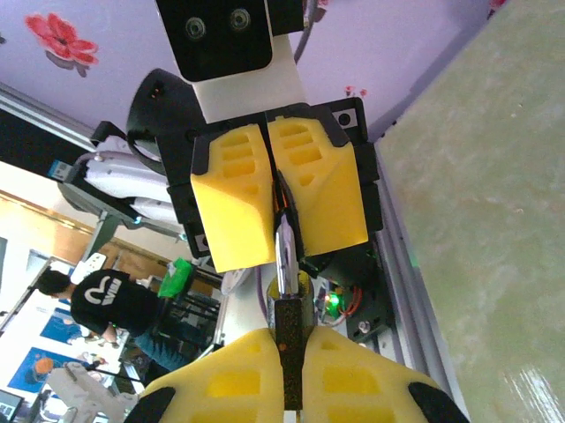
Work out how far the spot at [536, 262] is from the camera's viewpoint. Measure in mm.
That's 274 millimeters.
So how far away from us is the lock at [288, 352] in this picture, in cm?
Its depth is about 8 centimeters.
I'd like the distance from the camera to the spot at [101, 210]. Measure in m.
The camera is 0.48 meters from the spot at [101, 210].
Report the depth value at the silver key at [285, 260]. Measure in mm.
The silver key at [285, 260] sits about 83 millimeters away.
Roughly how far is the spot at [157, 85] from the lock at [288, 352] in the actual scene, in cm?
Estimated: 20 centimeters.
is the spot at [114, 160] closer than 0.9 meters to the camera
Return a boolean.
True
